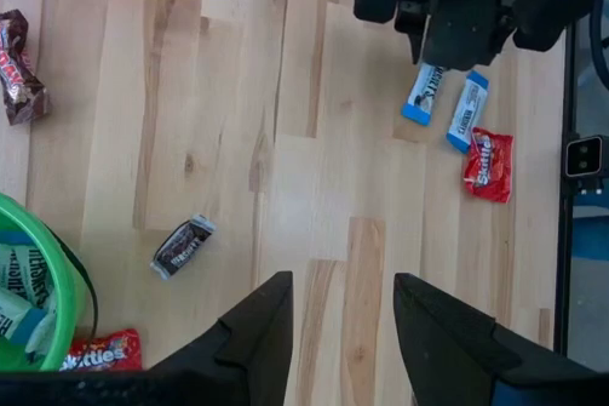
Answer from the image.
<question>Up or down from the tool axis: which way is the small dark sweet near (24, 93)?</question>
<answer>up</answer>
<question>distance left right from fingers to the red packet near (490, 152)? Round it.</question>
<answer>right by 0.20 m</answer>
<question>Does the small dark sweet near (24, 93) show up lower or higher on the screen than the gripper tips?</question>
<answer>higher</answer>
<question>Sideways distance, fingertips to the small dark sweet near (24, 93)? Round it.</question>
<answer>left by 0.26 m</answer>
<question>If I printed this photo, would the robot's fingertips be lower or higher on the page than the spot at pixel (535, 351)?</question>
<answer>higher</answer>
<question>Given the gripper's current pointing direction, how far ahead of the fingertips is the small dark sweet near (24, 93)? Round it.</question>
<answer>0.26 m</answer>
